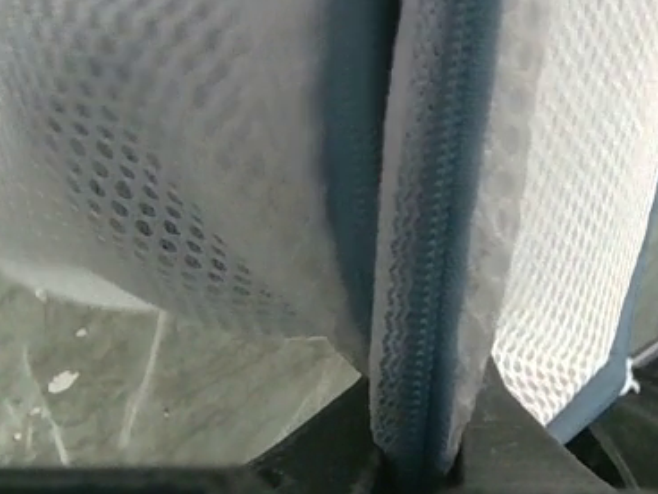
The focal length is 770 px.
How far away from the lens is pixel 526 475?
7.5 centimetres

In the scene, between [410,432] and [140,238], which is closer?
[410,432]

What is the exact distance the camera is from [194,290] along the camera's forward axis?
124 mm

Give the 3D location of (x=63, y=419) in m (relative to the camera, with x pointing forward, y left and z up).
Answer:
(0.244, 0.076, -0.051)

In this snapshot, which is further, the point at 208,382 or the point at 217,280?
the point at 208,382

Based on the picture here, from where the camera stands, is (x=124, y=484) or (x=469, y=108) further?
(x=469, y=108)

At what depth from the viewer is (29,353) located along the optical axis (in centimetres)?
23.2

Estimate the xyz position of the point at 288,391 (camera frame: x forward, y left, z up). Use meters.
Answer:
(0.294, 0.014, -0.053)

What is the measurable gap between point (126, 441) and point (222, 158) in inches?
6.95

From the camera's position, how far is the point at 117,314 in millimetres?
244

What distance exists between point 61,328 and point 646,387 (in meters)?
0.164

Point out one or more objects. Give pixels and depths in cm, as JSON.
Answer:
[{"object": "blue-grey zipper", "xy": [438, 169], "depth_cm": 7.6}]

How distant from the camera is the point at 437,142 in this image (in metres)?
0.076

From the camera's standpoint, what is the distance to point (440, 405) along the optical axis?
0.277 ft

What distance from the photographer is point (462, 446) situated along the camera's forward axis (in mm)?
83

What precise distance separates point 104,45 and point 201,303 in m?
0.040

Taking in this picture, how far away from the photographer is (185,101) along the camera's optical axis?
106 mm
